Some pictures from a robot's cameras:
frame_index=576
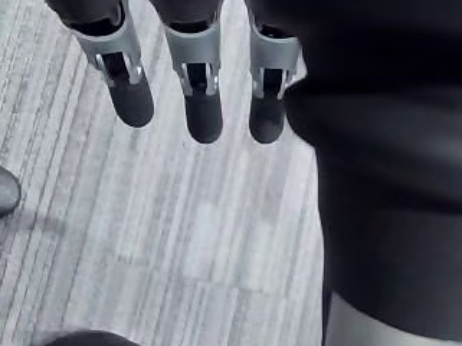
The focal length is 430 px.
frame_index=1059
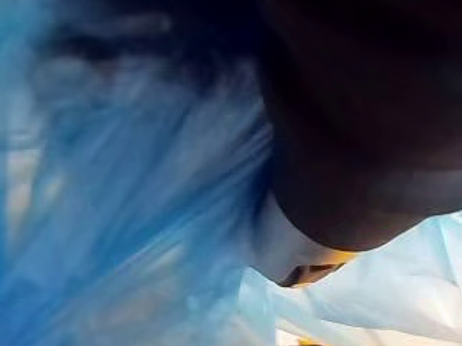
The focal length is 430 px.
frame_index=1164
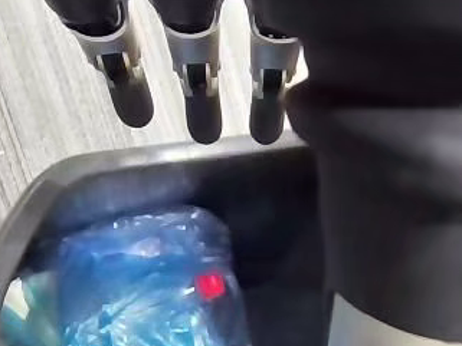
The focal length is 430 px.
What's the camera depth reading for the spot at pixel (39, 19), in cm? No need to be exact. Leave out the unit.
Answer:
56
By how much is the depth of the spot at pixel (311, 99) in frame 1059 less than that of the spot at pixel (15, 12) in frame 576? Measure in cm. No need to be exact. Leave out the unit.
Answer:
45
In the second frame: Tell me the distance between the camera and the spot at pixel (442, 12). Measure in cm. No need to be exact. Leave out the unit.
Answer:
5
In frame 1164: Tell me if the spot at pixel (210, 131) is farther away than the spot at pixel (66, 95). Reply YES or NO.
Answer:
NO
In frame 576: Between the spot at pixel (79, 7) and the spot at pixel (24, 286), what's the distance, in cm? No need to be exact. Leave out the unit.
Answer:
47
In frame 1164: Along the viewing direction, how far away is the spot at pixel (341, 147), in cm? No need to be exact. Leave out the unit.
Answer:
6
